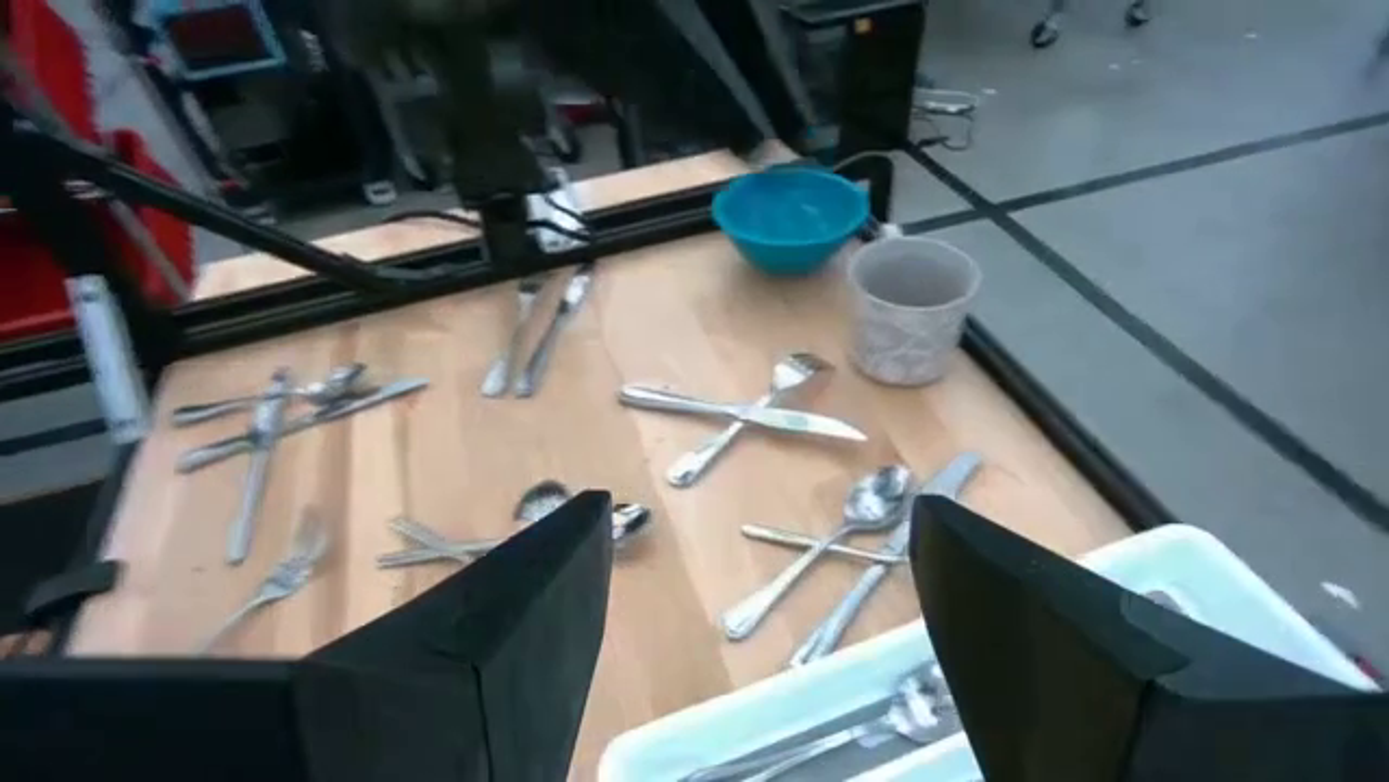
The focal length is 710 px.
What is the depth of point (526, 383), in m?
0.64
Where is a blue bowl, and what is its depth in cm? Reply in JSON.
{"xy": [791, 213], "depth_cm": 75.9}
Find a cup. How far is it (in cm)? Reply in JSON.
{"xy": [908, 309], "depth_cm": 54.0}
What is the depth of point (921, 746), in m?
0.40
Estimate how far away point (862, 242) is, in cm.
76.6
